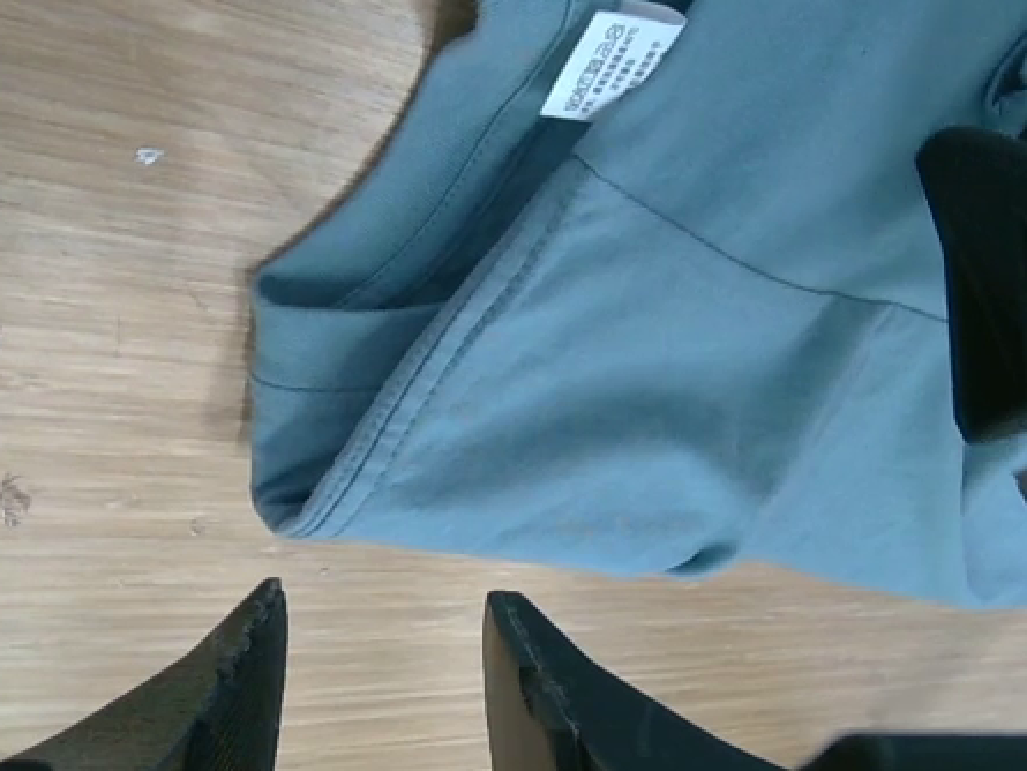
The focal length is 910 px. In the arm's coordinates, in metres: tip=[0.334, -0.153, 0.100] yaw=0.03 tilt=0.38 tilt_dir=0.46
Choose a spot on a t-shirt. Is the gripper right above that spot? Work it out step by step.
T-shirt: at (631, 342)
Spot straight below the gripper: (279, 358)
Gap right in the picture: about 0.084 m
Gap up in the picture: about -0.007 m
Picture right, in the arm's axes = (cos(yaw), sin(yaw)) = (cos(0.03), sin(0.03)) = (1.000, 0.030)
Picture up, in the arm's axes = (-sin(yaw), cos(yaw)) = (-0.030, 1.000)
Move = gap right * picture right + gap up * picture up = 0.084 * (1.000, 0.030) + (-0.007) * (-0.030, 1.000) = (0.084, -0.004) m
Target = tip + move = (0.334, -0.153) + (0.084, -0.004) = (0.418, -0.157) m
Distance to move = sqrt(0.084^2 + (-0.004)^2) = 0.084 m
Lined up (within 0.02 m)? 0.084 >= 0.02, so no
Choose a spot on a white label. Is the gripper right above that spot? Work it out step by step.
White label: at (626, 42)
Spot straight below the gripper: (279, 358)
Gap right in the picture: about 0.067 m
Gap up in the picture: about 0.064 m
Picture right, in the arm's axes = (cos(yaw), sin(yaw)) = (cos(0.03), sin(0.03)) = (1.000, 0.030)
Picture up, in the arm's axes = (-sin(yaw), cos(yaw)) = (-0.030, 1.000)
Move = gap right * picture right + gap up * picture up = 0.067 * (1.000, 0.030) + 0.064 * (-0.030, 1.000) = (0.065, 0.066) m
Target = tip + move = (0.334, -0.153) + (0.065, 0.066) = (0.399, -0.087) m
Distance to move = sqrt(0.065^2 + 0.066^2) = 0.093 m
Lined up (within 0.02 m)? 0.093 >= 0.02, so no
